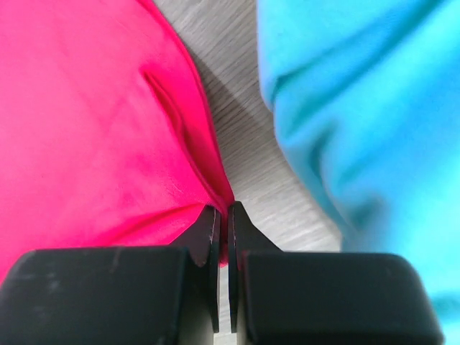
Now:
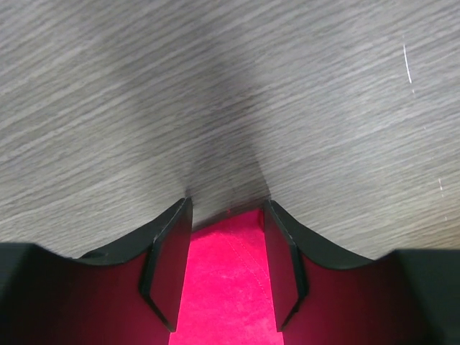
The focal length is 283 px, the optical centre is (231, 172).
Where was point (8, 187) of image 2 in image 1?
out of view
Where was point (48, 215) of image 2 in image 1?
out of view
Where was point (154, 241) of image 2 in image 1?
on the gripper
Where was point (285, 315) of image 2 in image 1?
on the gripper
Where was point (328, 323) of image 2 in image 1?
on the gripper
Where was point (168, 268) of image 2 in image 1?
on the gripper
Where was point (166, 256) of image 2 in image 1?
on the gripper
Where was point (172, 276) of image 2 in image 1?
on the gripper
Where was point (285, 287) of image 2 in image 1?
on the gripper
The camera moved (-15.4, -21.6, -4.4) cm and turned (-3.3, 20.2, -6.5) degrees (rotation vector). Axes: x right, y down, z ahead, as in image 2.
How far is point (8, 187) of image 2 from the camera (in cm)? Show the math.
In image 1: out of view, so can't triangulate
Depth by eye ≈ 15.3 cm
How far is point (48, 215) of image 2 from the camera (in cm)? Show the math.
In image 1: out of view, so can't triangulate
Depth by eye ≈ 15.9 cm
